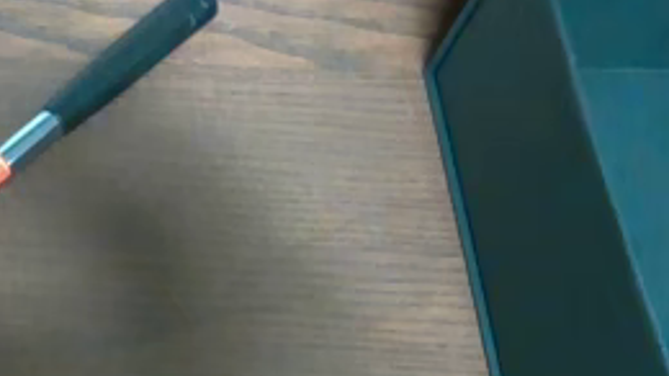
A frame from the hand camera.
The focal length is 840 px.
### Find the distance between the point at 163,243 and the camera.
The point at 163,243 sits about 27.9cm away.

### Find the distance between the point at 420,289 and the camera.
The point at 420,289 sits about 29.9cm away.

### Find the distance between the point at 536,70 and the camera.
The point at 536,70 sits about 27.2cm away.

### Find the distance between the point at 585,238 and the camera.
The point at 585,238 sits about 24.7cm away.

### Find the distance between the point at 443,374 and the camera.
The point at 443,374 sits about 28.7cm away.

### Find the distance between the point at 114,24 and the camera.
The point at 114,24 sits about 31.4cm away.

